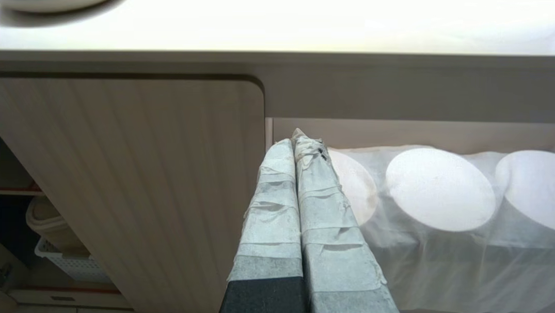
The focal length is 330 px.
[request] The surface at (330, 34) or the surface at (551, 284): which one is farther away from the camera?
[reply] surface at (551, 284)
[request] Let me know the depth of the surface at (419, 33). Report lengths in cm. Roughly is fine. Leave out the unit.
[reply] 40
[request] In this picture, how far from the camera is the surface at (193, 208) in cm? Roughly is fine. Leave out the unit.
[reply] 58
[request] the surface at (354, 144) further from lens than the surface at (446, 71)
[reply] yes
